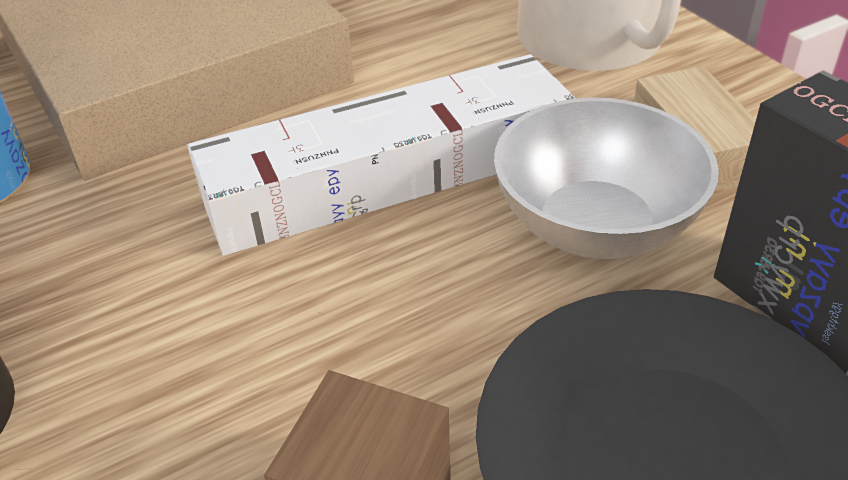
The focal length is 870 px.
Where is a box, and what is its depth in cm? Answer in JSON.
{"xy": [363, 152], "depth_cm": 41.2}
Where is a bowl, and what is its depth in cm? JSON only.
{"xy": [604, 175], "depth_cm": 44.0}
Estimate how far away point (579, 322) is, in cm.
35.8
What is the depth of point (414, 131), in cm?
42.3
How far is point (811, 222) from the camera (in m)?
0.333
